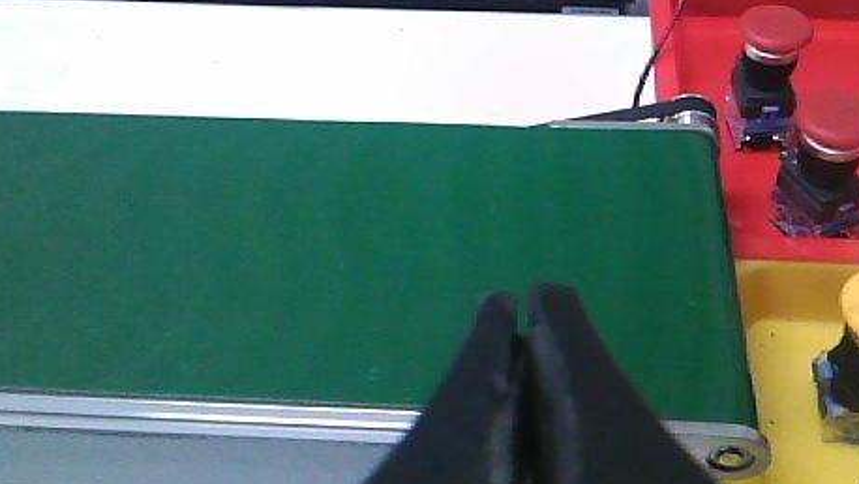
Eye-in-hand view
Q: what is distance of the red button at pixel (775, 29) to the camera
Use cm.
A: 47.0
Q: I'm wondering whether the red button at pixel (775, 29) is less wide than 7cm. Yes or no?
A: yes
